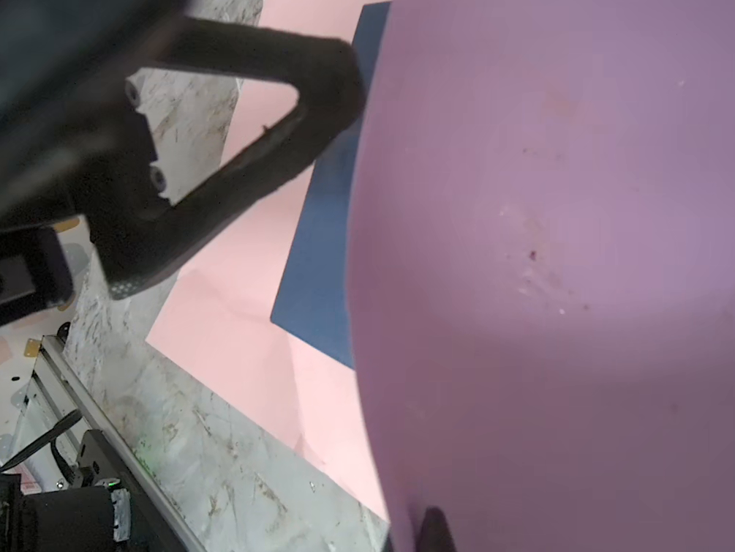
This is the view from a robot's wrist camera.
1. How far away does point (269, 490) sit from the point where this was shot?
30.7 centimetres
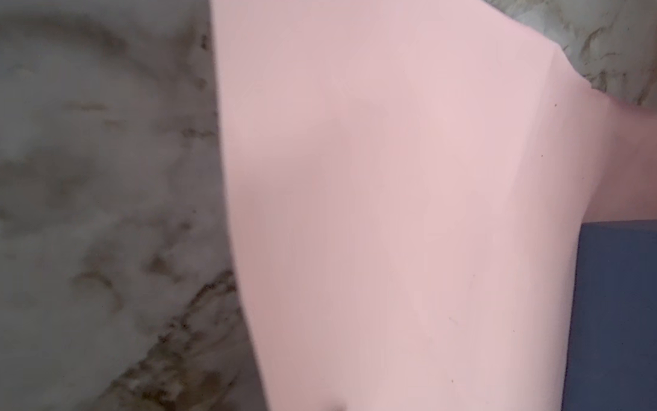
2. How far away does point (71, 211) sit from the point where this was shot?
8.9 centimetres
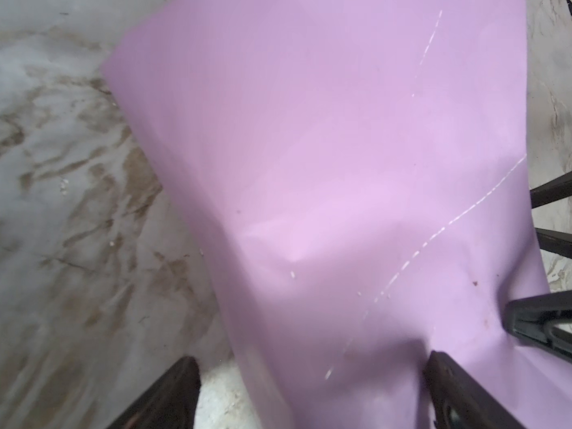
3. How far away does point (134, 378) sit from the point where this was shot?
12.2 centimetres
